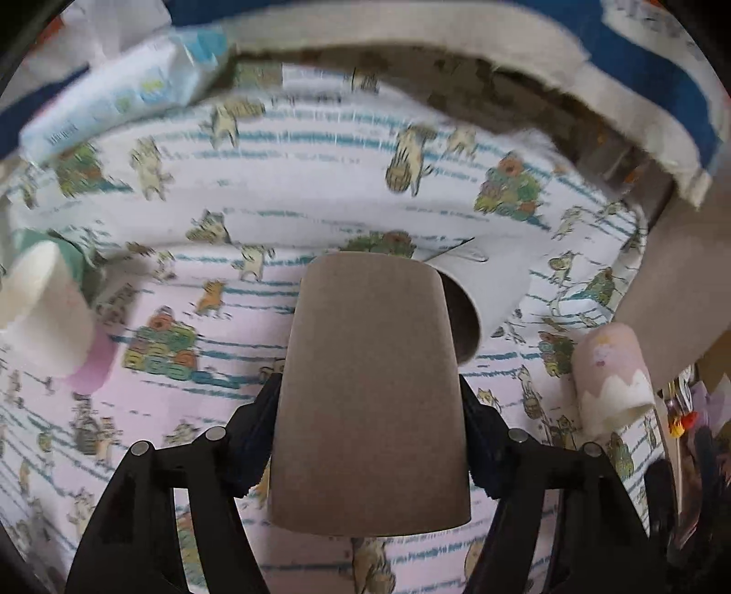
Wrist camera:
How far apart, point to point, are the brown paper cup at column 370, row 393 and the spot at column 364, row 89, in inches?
approx. 10.0 in

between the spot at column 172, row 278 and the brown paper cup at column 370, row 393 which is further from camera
the spot at column 172, row 278

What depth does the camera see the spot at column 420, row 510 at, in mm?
approx. 63 mm

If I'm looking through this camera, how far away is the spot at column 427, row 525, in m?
approx. 0.060 m

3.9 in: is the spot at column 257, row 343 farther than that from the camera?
yes

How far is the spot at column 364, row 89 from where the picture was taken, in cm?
approx. 20.2 cm

